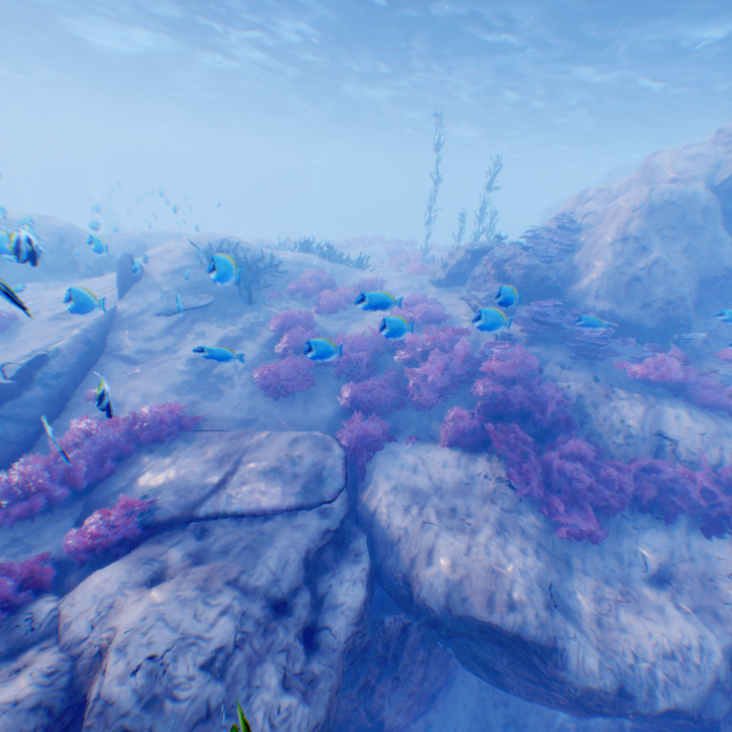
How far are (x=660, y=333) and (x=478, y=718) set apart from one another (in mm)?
12144

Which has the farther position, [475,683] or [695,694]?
[475,683]

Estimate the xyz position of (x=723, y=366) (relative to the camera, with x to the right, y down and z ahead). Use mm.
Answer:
(9193, 15, 9414)

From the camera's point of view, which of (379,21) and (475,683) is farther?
(379,21)

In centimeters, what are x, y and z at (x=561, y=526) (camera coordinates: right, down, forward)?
(380, 313, 713)

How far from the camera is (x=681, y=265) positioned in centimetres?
1095

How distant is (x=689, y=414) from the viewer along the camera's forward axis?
322 inches

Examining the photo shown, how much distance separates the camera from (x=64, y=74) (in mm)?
30375

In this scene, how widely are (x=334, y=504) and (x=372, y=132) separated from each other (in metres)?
45.1

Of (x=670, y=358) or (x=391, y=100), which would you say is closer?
(x=670, y=358)

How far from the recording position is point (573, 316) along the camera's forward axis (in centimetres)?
1022

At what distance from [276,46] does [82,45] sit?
13.4 meters

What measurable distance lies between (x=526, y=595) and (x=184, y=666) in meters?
4.83

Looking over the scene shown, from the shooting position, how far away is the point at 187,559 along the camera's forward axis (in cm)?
537

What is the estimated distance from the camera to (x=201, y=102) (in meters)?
35.2

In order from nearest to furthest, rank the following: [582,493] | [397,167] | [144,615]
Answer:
[144,615], [582,493], [397,167]

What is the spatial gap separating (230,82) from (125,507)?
33.6 meters

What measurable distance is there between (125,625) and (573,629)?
6240 mm

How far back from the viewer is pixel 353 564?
6.29 metres

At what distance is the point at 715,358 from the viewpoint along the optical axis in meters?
9.91

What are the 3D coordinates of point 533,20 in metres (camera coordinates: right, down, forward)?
(7.09, -14.64, 15.48)

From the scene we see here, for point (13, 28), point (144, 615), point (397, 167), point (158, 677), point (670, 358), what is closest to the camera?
point (158, 677)

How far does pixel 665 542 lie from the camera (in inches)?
281
